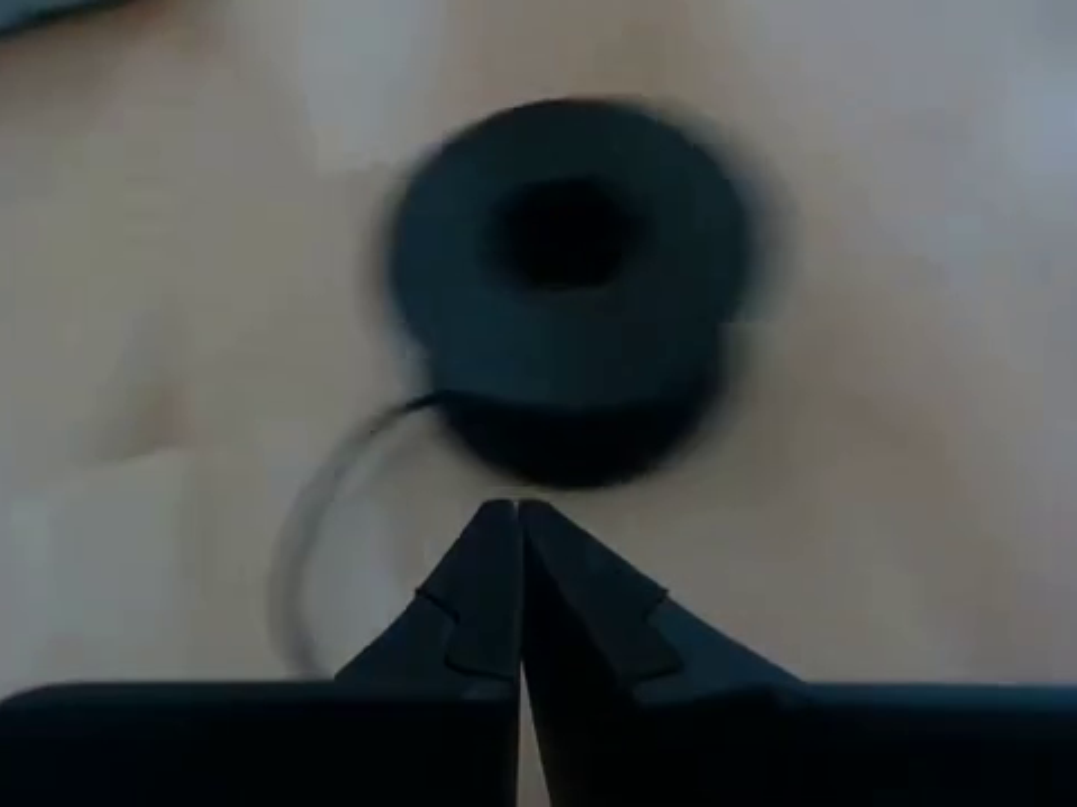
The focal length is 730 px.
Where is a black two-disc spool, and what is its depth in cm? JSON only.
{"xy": [568, 258], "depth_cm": 14.6}
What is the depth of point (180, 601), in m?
0.146
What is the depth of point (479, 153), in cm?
14.1
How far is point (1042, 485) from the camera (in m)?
0.126
